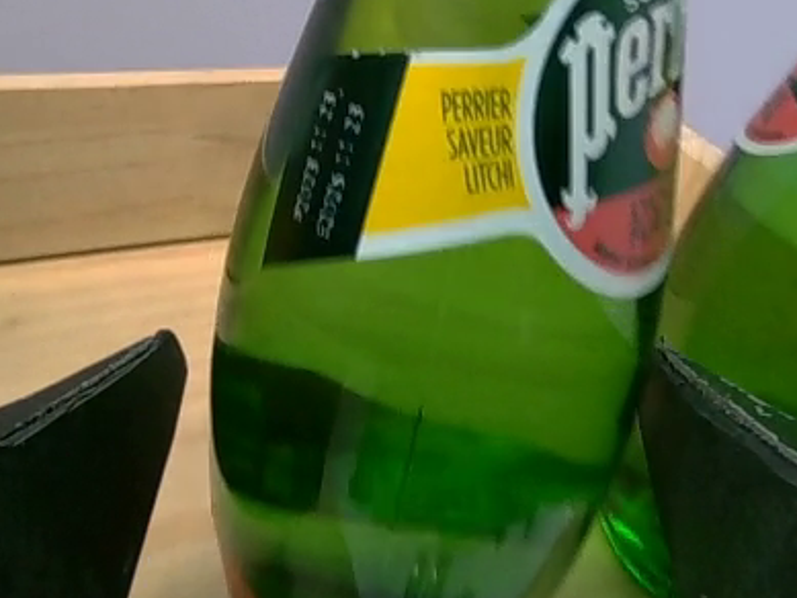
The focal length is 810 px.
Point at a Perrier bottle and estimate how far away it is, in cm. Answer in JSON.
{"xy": [439, 295], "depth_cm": 9.2}
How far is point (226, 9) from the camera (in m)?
0.356
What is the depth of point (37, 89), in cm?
21.4
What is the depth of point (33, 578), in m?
0.097
